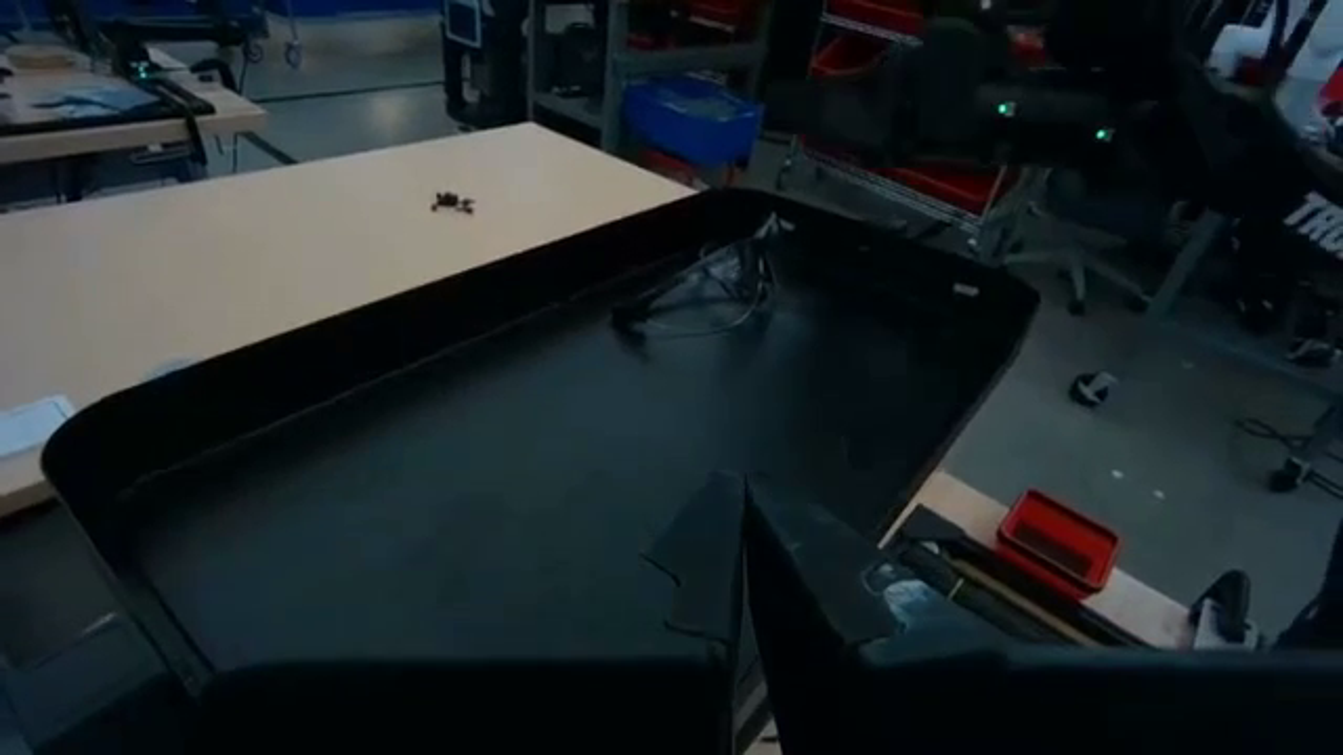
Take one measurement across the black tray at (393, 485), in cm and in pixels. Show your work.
Physical span ~ 41.9 cm
Opposite edges: (130, 608), (1032, 307)
Apparent span = sqrt((1032 - 130)**2 + (608 - 307)**2) = 951 px
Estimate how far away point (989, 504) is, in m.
0.85
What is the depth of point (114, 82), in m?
1.84
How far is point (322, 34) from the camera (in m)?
4.98
